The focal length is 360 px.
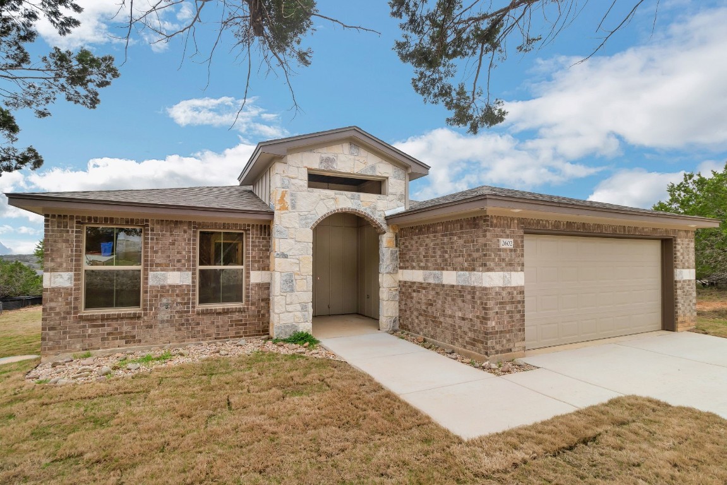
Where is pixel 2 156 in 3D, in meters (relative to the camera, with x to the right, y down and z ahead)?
(-7.66, -1.82, 7.61)

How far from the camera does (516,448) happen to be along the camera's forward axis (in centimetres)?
358

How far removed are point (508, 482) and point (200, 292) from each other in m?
7.12

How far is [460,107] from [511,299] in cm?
365

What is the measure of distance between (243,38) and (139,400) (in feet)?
16.2

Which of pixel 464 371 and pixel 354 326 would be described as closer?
pixel 464 371

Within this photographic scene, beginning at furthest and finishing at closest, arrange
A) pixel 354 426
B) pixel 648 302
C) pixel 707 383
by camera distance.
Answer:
pixel 648 302
pixel 707 383
pixel 354 426

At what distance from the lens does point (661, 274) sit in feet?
30.7

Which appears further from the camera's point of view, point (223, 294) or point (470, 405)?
point (223, 294)

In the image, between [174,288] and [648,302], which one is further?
[648,302]

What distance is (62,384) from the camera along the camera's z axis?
563 centimetres

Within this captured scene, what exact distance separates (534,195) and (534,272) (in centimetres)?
252

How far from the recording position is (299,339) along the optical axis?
8062 mm

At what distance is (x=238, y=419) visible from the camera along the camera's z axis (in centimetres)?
429

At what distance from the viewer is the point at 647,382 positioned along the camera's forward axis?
18.0ft

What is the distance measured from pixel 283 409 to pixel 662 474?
3906 millimetres

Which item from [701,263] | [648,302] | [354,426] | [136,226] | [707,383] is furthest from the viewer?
[701,263]

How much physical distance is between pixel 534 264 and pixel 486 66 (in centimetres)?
387

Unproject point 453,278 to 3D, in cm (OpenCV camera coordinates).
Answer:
(183, 72, 727)

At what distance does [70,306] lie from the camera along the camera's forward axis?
23.2ft

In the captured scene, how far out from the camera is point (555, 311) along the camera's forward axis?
24.6ft

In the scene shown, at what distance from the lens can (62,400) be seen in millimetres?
4977

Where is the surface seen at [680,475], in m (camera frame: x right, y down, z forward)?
(2.78, 2.04, 3.15)
